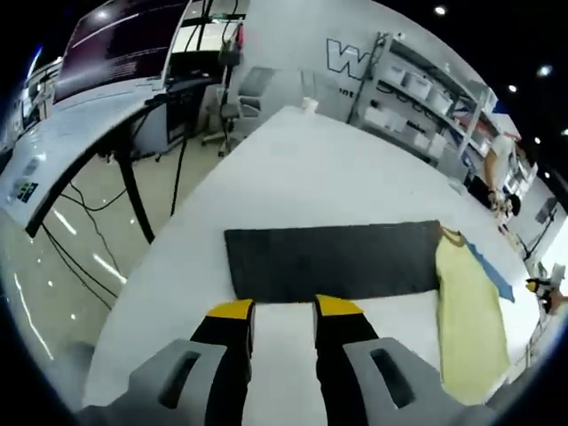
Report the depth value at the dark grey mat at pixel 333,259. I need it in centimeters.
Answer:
21.8
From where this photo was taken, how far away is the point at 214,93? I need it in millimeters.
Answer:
1650
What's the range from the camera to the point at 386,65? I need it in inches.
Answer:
52.2
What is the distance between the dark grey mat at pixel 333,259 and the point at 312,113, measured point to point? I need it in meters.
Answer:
0.731
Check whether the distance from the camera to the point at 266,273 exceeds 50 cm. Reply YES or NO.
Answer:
NO
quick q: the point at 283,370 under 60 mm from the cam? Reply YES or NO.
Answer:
NO
